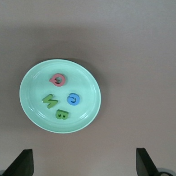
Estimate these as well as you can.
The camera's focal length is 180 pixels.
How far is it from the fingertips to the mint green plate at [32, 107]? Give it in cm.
32.4 cm.
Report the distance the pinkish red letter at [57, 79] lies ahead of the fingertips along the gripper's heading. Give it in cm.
27.7 cm.
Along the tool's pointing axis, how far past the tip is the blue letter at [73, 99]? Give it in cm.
28.4 cm.
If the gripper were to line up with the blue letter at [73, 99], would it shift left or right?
Left.
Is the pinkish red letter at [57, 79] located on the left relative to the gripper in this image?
Yes.
